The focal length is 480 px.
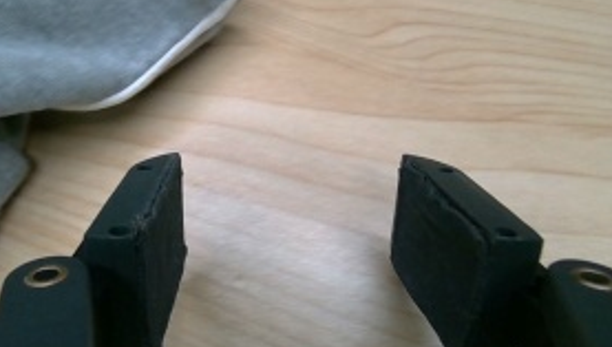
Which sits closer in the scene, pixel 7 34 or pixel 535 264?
pixel 535 264

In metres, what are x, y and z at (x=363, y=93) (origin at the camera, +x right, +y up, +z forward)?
(0.016, 0.023, 0.142)

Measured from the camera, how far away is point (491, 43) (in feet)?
0.504

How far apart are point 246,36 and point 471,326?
0.371ft

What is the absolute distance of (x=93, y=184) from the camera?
4.84 inches

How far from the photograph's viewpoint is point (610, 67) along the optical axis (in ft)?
0.490

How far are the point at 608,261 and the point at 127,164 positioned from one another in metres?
0.119

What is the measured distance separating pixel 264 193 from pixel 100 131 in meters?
0.052

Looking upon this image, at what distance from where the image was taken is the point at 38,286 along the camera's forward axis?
0.060 meters

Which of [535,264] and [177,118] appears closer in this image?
[535,264]

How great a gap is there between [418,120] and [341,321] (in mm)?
61

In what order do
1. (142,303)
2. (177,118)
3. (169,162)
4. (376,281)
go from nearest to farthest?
1. (142,303)
2. (169,162)
3. (376,281)
4. (177,118)

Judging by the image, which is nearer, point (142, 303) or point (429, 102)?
point (142, 303)

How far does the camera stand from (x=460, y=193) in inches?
3.17

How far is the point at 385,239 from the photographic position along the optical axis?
0.117 meters

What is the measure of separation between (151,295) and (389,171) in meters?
0.075

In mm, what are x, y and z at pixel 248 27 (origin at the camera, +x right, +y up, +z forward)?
(-19, 48, 156)

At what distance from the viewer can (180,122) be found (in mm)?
134

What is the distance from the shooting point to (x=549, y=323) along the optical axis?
66 millimetres

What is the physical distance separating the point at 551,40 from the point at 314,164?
86 mm

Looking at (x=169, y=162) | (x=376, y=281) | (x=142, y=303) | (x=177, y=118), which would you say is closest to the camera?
(x=142, y=303)

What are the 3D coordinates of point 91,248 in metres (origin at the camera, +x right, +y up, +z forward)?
(-0.030, -0.011, 0.065)

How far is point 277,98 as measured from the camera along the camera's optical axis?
0.140 meters
